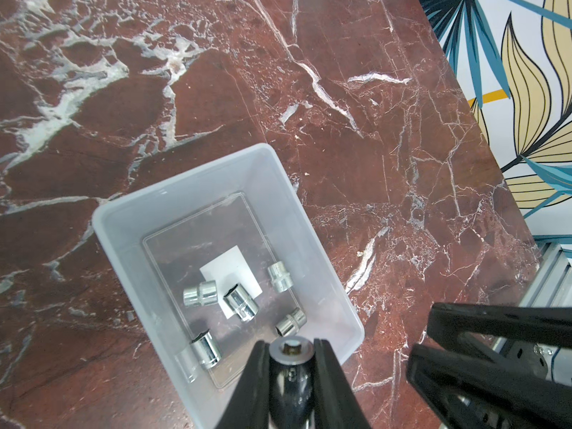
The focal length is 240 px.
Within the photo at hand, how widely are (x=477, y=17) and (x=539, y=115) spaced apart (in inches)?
7.63

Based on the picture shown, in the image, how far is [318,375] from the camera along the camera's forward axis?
0.07 meters

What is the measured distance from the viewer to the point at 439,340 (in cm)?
11.4

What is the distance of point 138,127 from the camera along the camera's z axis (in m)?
0.20

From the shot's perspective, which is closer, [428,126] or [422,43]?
[428,126]

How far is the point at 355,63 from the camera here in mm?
325

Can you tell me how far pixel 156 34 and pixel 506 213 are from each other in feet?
1.78

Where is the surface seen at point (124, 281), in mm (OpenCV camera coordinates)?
(-79, 31, 119)

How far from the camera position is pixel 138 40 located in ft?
0.71

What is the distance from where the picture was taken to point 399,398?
24.9 centimetres

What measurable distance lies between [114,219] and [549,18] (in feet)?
1.99

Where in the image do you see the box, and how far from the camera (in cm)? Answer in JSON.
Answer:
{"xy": [117, 238], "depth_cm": 13.2}

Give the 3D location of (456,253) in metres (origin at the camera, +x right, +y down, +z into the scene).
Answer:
(0.237, 0.051, 0.328)

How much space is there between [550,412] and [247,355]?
181 millimetres

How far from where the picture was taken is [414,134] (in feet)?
1.13

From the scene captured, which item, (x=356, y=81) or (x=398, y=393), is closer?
(x=398, y=393)

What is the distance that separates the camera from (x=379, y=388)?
0.794 ft

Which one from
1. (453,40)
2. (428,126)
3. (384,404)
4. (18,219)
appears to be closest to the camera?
(18,219)
